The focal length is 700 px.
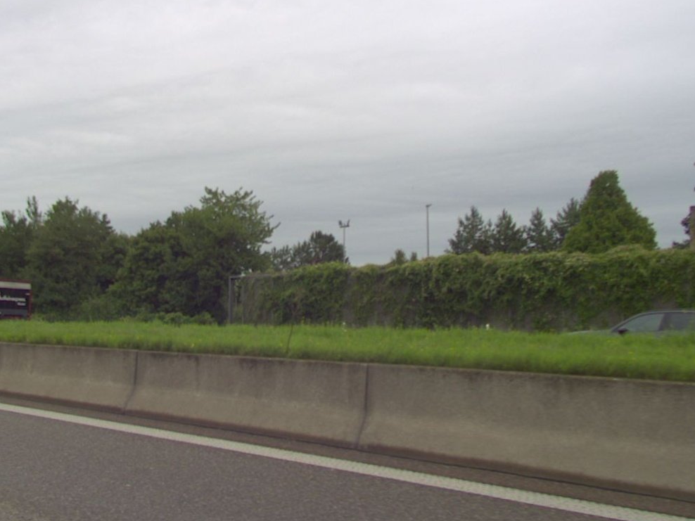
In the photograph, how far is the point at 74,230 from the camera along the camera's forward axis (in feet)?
205

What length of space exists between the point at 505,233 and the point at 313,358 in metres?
48.6

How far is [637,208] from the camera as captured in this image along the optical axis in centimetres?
3821

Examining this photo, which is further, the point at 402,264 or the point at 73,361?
the point at 402,264

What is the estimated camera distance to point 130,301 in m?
54.3

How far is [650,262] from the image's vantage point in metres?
32.8

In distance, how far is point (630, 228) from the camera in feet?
123

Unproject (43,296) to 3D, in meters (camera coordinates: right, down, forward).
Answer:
(-18.10, 2.04, 39.74)

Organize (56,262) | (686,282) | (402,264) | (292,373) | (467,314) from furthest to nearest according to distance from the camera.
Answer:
(56,262) > (402,264) > (467,314) > (686,282) > (292,373)

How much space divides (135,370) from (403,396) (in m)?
3.87

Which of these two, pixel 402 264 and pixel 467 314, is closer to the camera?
pixel 467 314

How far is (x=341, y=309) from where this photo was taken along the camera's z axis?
4145cm

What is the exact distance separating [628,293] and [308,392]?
28.9 meters

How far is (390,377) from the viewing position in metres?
6.95

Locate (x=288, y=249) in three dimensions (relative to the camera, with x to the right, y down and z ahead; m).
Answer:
(-6.00, -1.04, 69.43)

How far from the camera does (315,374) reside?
733 centimetres

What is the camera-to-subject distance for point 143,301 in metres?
54.3

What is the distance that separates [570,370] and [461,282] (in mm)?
31119

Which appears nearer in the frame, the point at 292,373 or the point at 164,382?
the point at 292,373

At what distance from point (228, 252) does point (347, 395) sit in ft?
150

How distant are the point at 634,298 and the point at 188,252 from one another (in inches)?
1308

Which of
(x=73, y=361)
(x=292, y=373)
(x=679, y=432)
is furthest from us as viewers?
(x=73, y=361)

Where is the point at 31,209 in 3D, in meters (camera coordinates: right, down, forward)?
(-32.18, -5.16, 67.90)
